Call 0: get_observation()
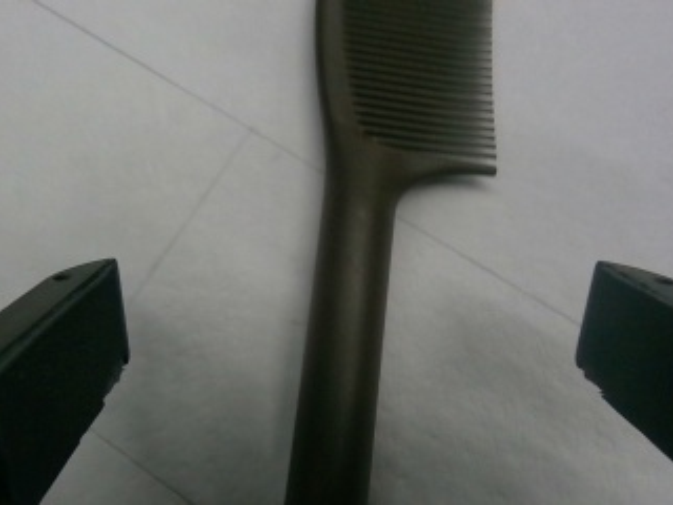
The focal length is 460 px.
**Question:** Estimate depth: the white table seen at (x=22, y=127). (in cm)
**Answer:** About 13 centimetres

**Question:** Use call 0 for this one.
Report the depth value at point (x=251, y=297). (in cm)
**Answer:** About 12 centimetres

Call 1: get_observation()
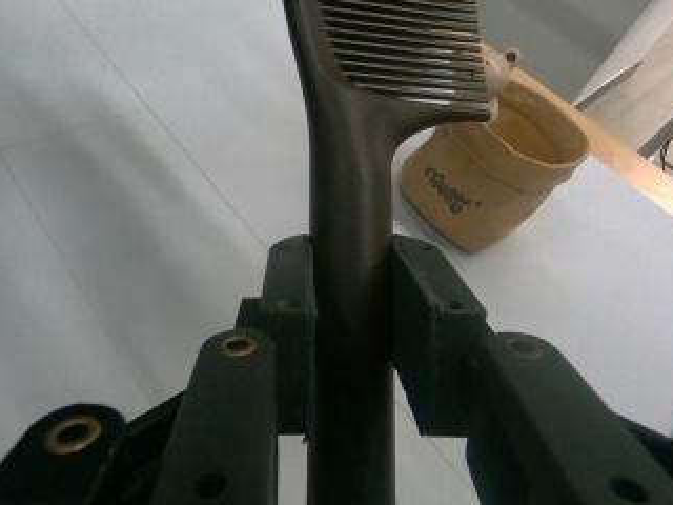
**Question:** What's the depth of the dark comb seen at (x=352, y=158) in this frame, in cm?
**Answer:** About 8 centimetres

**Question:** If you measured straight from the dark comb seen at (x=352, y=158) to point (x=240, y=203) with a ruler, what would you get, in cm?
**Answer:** About 19 centimetres

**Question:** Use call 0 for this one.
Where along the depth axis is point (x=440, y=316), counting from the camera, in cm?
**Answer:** About 12 centimetres

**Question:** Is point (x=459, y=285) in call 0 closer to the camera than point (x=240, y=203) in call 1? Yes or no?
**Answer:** Yes

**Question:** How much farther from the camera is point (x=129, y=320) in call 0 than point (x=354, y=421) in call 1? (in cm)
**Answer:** 4 centimetres

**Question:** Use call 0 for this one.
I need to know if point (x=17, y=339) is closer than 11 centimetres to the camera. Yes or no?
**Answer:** Yes

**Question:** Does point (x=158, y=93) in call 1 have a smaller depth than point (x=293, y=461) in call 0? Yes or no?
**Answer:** No

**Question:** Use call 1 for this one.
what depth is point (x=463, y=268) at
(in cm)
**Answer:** About 28 centimetres

